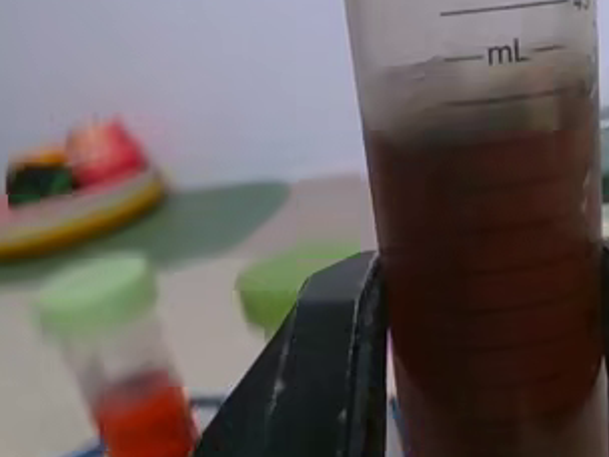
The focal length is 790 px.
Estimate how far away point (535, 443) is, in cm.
9.3
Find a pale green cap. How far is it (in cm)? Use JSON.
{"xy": [101, 295], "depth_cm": 22.9}
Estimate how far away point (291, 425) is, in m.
0.064
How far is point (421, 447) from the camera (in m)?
0.099
